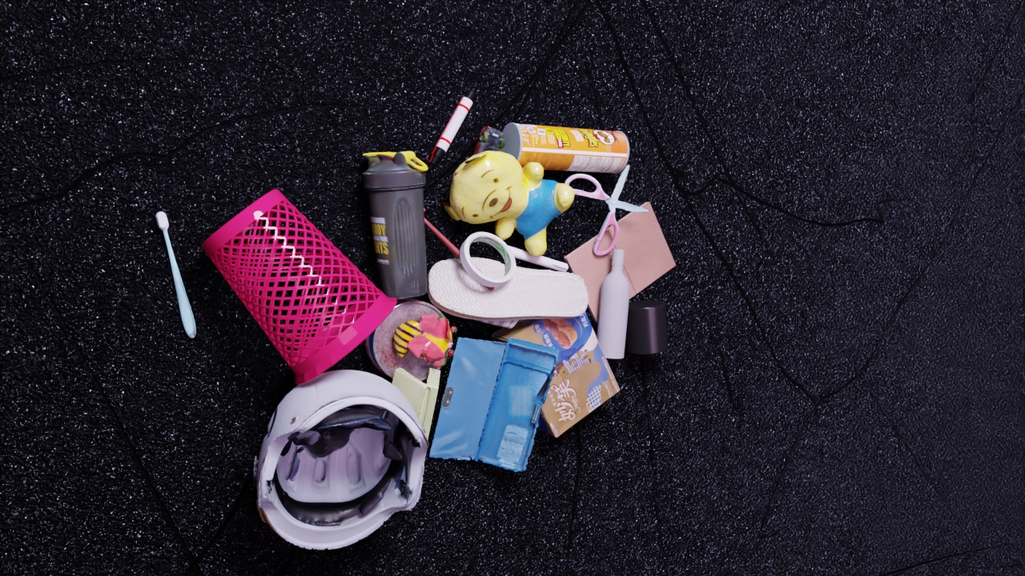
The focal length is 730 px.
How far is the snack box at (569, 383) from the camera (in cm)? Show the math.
Edges: (503, 328), (560, 435)
Actual size across the view ≈ 21.3 cm
Size in pixels = √((560 − 503)² + (435 − 328)²) = 121 px
Distance from the camera = focal length × actual size / size in pixels = 730 × 21.3 / 121 = 128.5 cm
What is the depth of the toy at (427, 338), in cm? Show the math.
Edges: (392, 341), (452, 341)
Actual size across the view ≈ 9.4 cm
Size in pixels = 452 − 392 = 60 px
Distance from the camera = focal length × actual size / size in pixels = 730 × 9.4 / 60 = 114.4 cm
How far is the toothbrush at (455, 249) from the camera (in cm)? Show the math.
Edges: (424, 218), (492, 289)
Actual size across the view ≈ 15.7 cm
Size in pixels = √((492 − 424)² + (289 − 218)²) = 98 px
Distance from the camera = focal length × actual size / size in pixels = 730 × 15.7 / 98 = 116.9 cm
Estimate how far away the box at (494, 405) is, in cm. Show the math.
Edges: (511, 338), (478, 460)
Actual size across the view ≈ 21.0 cm
Size in pixels = √((511 − 478)² + (460 − 338)²) = 126 px
Distance from the camera = focal length × actual size / size in pixels = 730 × 21.0 / 126 = 121.7 cm
